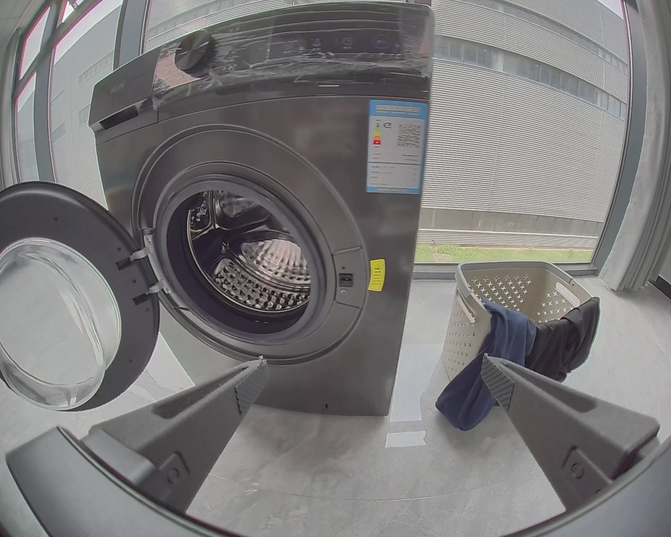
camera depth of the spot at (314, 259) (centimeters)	33.8
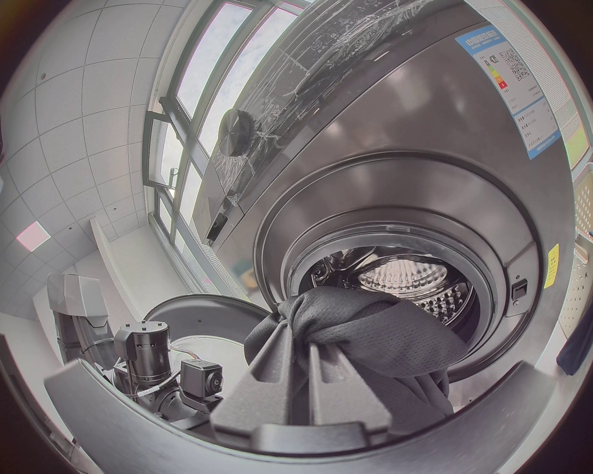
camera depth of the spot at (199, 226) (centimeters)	34.0
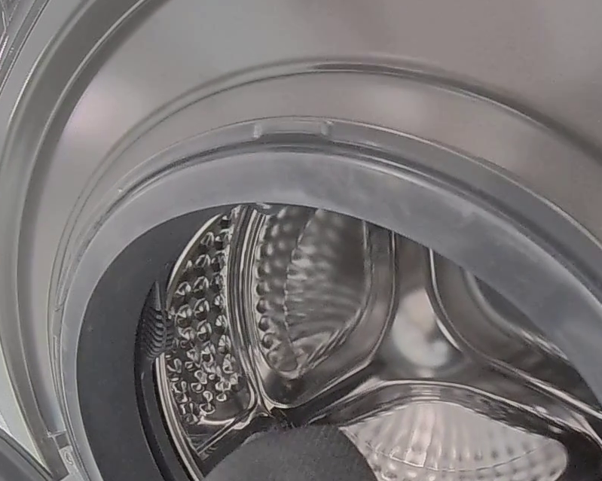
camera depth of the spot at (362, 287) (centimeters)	41.4
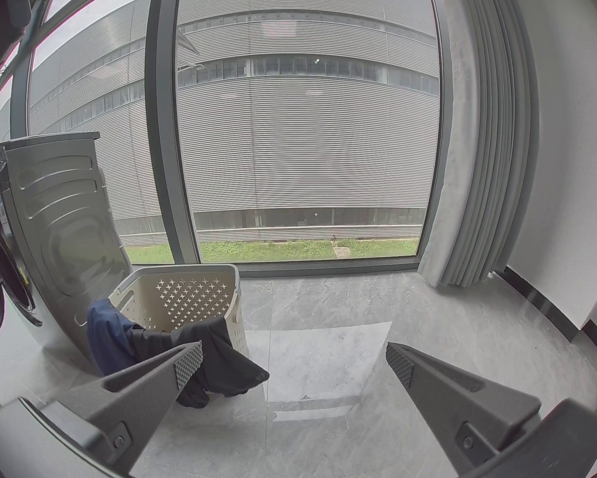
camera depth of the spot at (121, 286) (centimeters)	45.7
